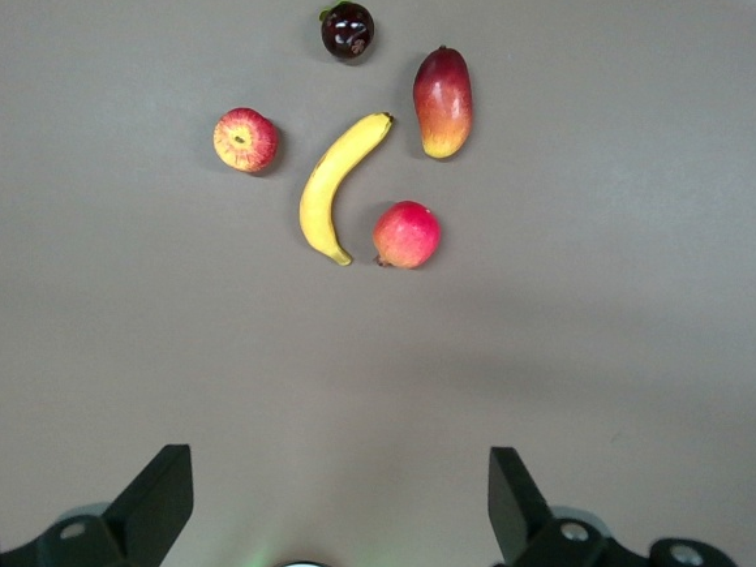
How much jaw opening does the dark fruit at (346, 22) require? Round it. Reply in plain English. About 6 centimetres across.
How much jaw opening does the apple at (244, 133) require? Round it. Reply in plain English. About 7 centimetres across.
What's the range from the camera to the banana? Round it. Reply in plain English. Approximately 59 centimetres.
